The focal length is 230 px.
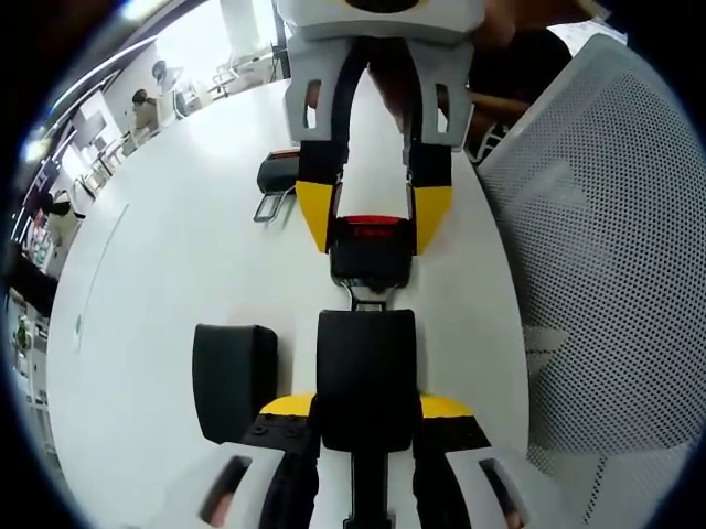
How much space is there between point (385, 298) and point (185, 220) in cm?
21.1

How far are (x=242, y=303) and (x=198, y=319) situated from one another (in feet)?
0.136

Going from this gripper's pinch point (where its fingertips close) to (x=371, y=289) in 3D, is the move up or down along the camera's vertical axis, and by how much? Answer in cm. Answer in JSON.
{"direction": "up", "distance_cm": 5.3}

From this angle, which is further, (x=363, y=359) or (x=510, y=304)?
(x=510, y=304)

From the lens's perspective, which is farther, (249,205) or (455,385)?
(249,205)

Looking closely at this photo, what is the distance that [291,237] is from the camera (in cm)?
16.4

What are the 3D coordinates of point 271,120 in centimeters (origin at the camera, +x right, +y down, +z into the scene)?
(-13.3, -23.0, 26.0)

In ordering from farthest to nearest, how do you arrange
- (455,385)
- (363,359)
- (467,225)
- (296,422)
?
(467,225), (455,385), (363,359), (296,422)

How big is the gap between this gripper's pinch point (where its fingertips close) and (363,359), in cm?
3.0

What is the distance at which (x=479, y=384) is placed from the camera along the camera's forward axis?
117mm

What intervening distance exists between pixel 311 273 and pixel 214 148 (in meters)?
0.271

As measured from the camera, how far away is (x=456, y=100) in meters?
0.086

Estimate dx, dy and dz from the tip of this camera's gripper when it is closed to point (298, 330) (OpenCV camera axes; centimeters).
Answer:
(-4.3, -2.9, 2.0)

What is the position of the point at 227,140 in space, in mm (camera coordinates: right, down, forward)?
(-194, -199, 247)

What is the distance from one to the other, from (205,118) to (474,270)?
0.574 m

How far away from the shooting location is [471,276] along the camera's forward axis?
14.7cm

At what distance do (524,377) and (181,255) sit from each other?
0.941ft

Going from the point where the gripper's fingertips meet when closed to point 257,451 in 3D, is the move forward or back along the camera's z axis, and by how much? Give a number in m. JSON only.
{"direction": "back", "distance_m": 0.062}

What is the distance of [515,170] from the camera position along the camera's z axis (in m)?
0.160

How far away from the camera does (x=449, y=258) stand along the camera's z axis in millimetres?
153

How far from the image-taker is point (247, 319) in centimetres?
13.9

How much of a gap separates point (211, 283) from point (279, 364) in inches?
3.34

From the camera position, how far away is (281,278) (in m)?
0.150

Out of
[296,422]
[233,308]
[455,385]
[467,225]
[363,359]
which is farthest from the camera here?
[467,225]

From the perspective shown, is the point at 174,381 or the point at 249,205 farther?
the point at 249,205

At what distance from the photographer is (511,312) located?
0.441 ft

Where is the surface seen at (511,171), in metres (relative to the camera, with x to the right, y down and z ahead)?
(0.132, -0.099, 0.164)
